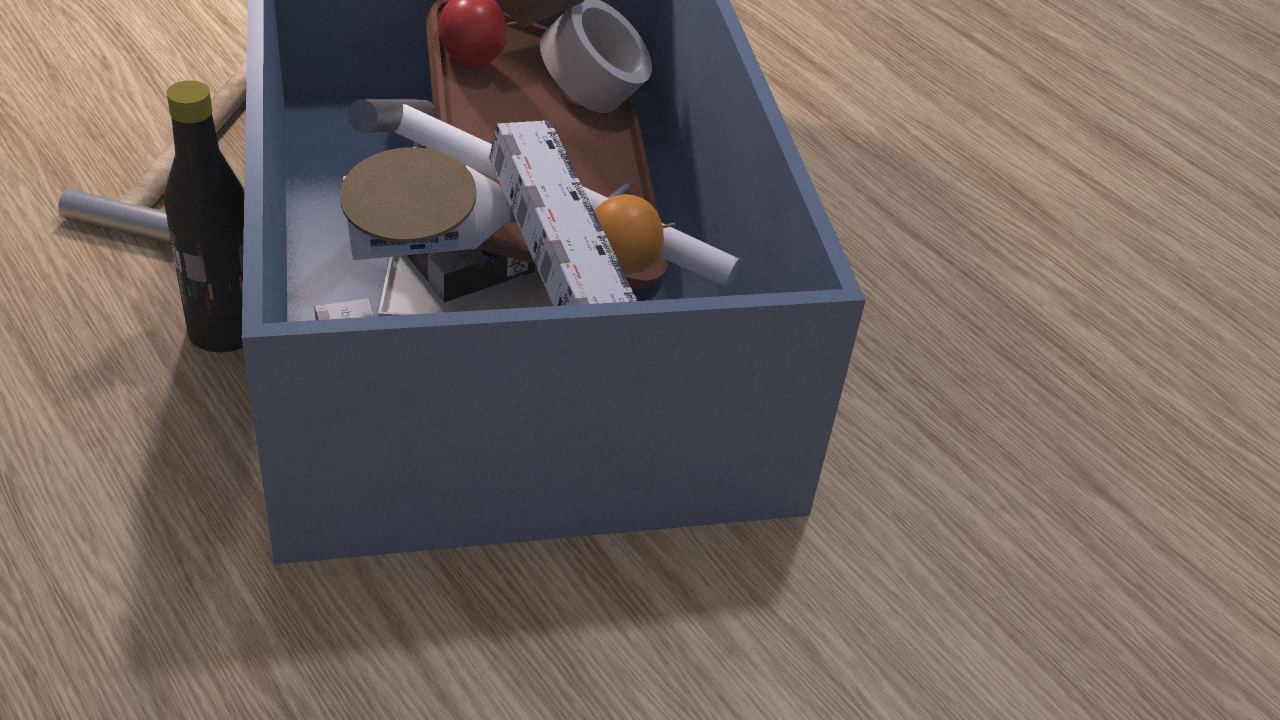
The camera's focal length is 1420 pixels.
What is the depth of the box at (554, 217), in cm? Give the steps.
Actual span ~ 5.6 cm
Edge pixels: (522, 233), (589, 201)
Span in the image = sqrt((589 - 522)**2 + (233 - 201)**2) = 74 px
Distance = focal length * actual span / span in the image = 1420 * 5.6 / 74 = 107.5 cm
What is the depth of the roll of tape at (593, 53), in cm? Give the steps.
Actual span ~ 9.7 cm
Edge pixels: (558, 18), (632, 92)
Span in the image = sqrt((632 - 558)**2 + (92 - 18)**2) = 105 px
Distance = focal length * actual span / span in the image = 1420 * 9.7 / 105 = 131.2 cm
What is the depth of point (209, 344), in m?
1.155
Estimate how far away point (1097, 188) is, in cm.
144.2
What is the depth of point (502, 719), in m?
0.935
